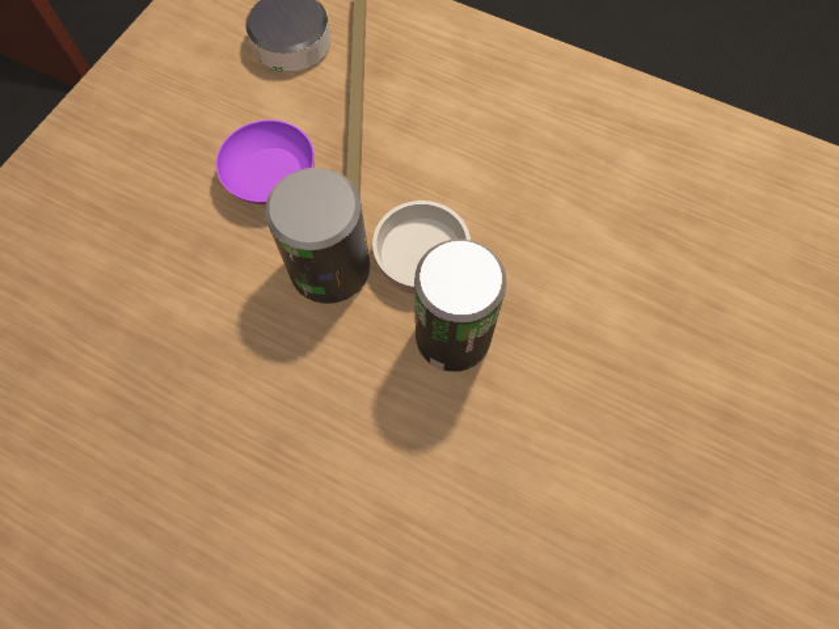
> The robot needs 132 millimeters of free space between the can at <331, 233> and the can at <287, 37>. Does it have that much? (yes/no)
Yes.
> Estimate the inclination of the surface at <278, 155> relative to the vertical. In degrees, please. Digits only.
89
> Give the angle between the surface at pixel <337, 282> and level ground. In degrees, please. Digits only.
90
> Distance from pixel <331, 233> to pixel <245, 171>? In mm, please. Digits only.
195
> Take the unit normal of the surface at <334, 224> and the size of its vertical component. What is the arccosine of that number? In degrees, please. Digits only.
1
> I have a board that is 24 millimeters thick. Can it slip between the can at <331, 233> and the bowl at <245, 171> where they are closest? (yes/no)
Yes.
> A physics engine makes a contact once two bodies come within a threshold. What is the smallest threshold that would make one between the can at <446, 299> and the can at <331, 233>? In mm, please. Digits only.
60
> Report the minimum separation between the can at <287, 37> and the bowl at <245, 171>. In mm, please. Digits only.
81
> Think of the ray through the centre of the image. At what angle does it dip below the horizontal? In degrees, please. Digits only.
67
